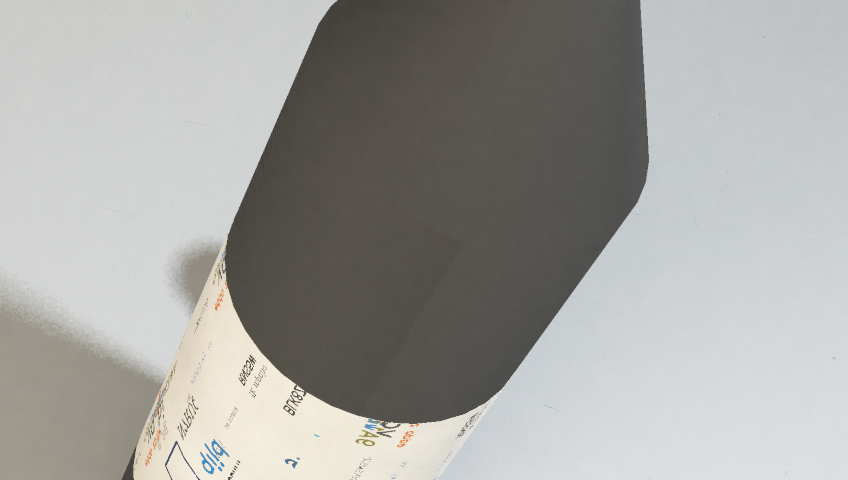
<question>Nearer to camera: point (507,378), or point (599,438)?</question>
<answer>Point (507,378).</answer>
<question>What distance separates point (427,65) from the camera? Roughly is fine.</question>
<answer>367 mm.</answer>
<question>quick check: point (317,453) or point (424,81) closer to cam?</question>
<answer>Point (424,81).</answer>
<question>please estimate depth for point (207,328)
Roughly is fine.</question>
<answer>459 mm.</answer>
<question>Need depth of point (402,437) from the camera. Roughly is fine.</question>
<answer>442 mm.</answer>
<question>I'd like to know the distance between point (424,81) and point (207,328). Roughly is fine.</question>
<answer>124 mm.</answer>
